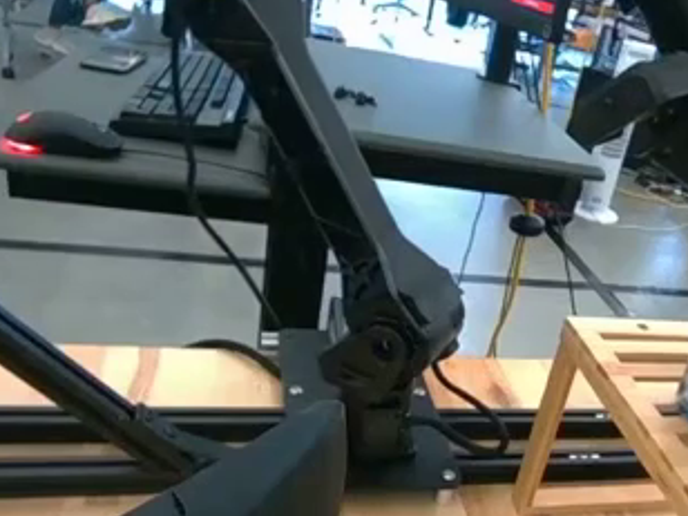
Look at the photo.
What's the camera's distance to the surface at (x=204, y=5) in centimeters?
Answer: Looks like 47.9 centimetres.
Which sits further from the lens, the surface at (x=374, y=512) or the surface at (x=459, y=119)?
Answer: Farther: the surface at (x=459, y=119)
Depth of the surface at (x=222, y=400) from the viewer in centimeters?
Answer: Estimated at 61.7 centimetres.
